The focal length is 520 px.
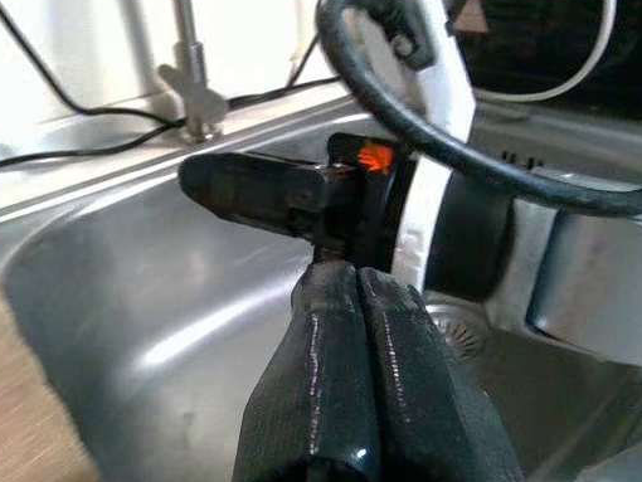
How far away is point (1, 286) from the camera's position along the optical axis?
0.315 m

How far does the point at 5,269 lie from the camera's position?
32.8cm

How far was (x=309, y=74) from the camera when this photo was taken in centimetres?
63.5

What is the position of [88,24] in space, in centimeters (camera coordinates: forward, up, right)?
(45.1, 19.3, -20.7)

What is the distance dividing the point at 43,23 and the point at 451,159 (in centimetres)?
44.8

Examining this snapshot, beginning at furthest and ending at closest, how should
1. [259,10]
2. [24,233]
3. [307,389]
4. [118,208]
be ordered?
1. [259,10]
2. [118,208]
3. [24,233]
4. [307,389]

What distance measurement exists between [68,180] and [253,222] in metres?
0.335

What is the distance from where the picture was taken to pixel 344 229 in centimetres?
14.6

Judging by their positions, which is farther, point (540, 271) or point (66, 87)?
point (66, 87)

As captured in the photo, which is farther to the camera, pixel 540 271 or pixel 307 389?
pixel 540 271

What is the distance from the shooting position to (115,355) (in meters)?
0.439

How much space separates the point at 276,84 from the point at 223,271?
23.4cm

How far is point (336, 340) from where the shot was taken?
6.8 cm

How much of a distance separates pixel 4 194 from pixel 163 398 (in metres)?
0.217

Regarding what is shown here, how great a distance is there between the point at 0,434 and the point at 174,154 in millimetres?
315

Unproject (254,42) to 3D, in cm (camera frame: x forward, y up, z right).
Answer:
(57.8, 22.5, -7.5)

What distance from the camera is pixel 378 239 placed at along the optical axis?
14.0 cm

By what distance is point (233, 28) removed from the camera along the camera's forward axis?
1.807 feet

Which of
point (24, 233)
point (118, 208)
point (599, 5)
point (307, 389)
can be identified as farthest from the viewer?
point (599, 5)

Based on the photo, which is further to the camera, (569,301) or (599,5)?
(599,5)

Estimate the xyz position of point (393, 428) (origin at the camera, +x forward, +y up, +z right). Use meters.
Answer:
(0.059, -0.022, 0.008)

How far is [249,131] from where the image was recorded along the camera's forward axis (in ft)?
1.699

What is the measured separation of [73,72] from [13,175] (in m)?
0.108
